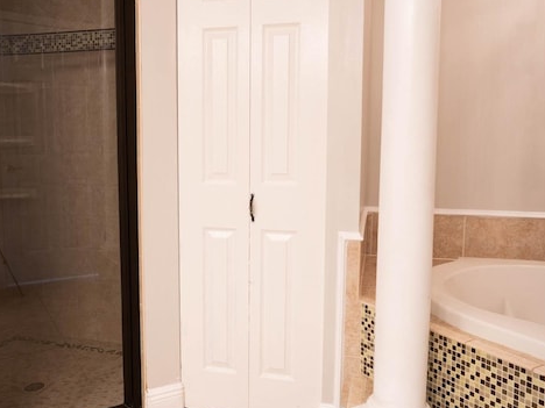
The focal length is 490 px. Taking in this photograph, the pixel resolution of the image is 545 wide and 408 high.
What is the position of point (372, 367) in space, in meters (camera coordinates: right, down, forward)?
(0.43, 0.71, 2.13)

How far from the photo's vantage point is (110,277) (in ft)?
8.71

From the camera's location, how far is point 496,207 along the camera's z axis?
2.82 metres

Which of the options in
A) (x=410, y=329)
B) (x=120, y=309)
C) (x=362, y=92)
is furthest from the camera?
(x=120, y=309)

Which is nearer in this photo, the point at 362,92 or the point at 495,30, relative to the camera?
the point at 362,92

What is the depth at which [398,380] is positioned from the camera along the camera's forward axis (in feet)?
5.52

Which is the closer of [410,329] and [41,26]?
[410,329]

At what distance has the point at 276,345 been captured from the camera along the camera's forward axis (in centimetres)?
225

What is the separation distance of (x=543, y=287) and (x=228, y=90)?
6.23 feet

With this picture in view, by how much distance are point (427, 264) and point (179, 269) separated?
116 centimetres

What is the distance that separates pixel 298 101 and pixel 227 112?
33 centimetres

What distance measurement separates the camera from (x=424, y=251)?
164cm

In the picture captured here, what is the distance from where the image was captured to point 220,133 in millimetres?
2207

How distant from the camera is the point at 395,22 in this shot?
1572 mm

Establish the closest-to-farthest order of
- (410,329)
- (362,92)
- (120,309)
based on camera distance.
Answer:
(410,329)
(362,92)
(120,309)

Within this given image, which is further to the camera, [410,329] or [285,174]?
[285,174]

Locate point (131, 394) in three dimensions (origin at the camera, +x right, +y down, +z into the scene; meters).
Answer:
(-0.68, 0.92, 2.32)

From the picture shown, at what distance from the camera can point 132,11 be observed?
2.15 m

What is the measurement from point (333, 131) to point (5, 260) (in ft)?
6.75

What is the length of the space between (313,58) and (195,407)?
1.72 m

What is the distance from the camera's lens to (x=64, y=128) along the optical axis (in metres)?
2.63

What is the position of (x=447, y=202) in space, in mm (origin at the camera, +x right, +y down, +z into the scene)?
(1007, -8, 2869)

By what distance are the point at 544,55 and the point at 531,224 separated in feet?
3.00
